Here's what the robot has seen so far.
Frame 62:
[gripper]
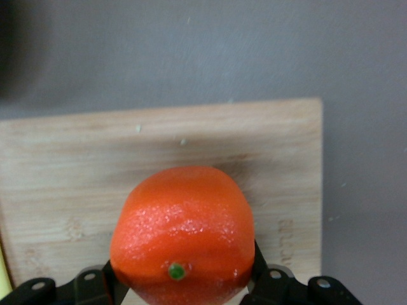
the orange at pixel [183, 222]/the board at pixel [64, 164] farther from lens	the board
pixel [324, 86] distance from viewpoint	17.2 cm
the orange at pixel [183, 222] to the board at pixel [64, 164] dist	11.1 cm
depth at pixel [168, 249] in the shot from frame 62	10.3 cm
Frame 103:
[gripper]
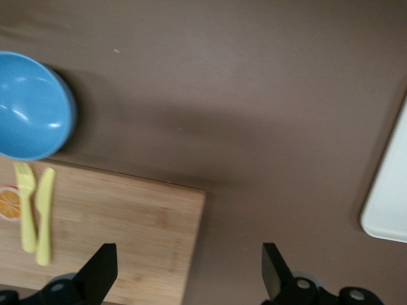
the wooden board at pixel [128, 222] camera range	38.9 cm
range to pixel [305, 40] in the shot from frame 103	33.2 cm
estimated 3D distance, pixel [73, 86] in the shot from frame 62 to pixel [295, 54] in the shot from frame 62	15.7 cm
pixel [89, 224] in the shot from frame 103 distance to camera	39.0 cm
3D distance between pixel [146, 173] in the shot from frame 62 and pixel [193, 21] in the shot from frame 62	10.9 cm
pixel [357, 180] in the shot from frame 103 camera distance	38.2 cm
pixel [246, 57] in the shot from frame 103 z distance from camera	33.8 cm
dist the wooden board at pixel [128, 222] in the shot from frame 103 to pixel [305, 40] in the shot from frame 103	37.1 cm
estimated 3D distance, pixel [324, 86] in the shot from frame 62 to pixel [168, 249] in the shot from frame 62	14.9 cm
